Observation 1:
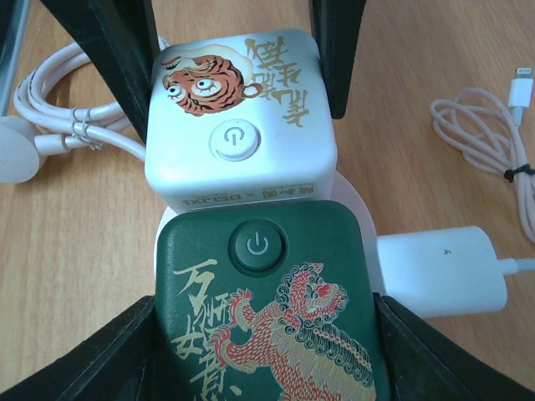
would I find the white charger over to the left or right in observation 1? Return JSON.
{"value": "right"}
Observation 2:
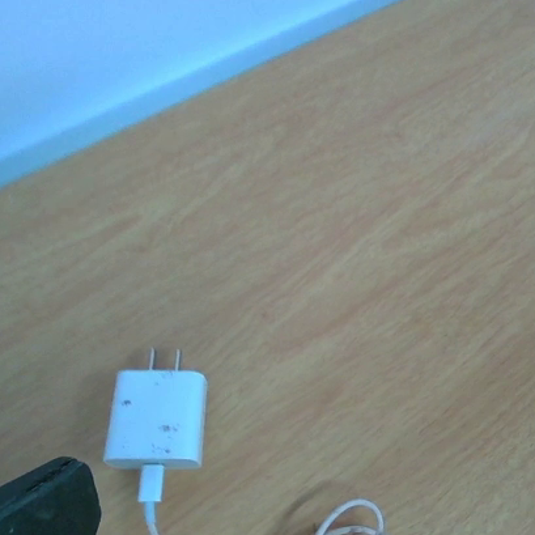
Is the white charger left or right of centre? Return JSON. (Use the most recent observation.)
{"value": "left"}
